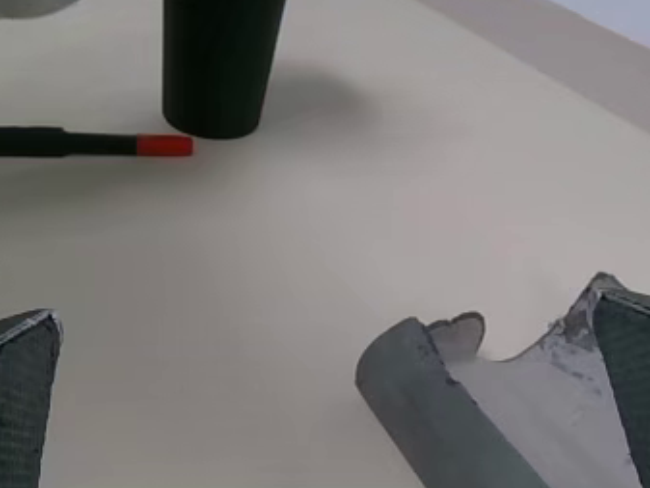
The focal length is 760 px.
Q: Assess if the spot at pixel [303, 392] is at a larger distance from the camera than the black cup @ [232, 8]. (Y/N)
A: N
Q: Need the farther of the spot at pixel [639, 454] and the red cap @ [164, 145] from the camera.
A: red cap @ [164, 145]
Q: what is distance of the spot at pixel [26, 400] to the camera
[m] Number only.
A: 0.083
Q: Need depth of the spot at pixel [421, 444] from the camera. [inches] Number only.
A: 9.9
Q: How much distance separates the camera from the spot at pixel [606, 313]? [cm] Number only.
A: 9.8
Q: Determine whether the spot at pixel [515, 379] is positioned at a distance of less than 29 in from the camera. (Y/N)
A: Y
